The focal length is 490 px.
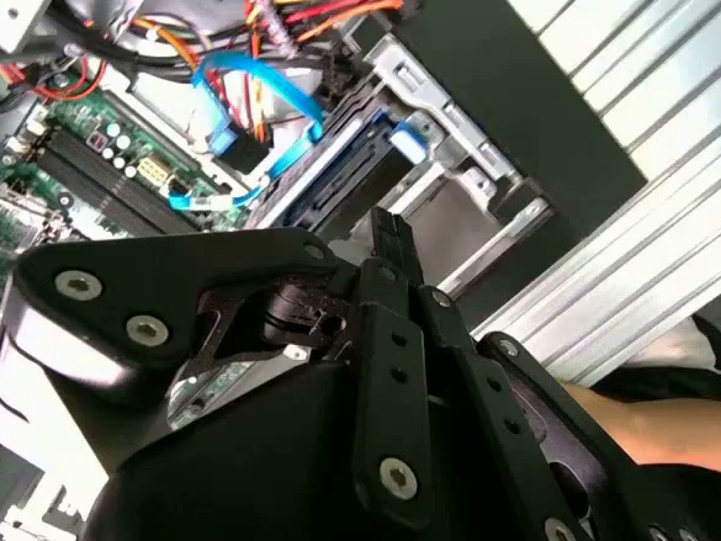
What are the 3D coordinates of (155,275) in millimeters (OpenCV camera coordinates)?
(-35, 1, 82)

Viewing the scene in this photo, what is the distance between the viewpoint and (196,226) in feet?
1.187

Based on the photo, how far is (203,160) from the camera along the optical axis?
344mm

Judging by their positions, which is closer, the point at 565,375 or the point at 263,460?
the point at 263,460

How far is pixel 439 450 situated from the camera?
83 millimetres

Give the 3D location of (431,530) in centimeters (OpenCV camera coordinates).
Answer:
(1.0, 3.6, 6.8)

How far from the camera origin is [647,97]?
365 millimetres

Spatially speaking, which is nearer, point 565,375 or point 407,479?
point 407,479

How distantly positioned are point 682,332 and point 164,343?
1.806 feet

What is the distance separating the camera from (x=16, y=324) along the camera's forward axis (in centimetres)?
6.7

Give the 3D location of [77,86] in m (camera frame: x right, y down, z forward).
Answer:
(-0.181, -0.117, 0.306)

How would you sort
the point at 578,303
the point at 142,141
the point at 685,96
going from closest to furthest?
the point at 142,141
the point at 685,96
the point at 578,303

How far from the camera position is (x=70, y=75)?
0.297 meters

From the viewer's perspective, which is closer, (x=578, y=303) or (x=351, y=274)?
(x=351, y=274)

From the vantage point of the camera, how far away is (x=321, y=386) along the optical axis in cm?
8.5

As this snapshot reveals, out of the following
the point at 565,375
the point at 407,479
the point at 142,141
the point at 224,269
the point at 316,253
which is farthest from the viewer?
the point at 565,375

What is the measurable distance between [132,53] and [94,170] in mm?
101

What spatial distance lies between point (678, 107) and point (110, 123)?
0.413 meters

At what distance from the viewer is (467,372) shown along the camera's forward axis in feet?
0.313

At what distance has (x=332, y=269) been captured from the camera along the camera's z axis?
4.58 inches

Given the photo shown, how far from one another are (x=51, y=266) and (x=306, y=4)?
23.5 centimetres

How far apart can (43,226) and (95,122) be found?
0.088 metres
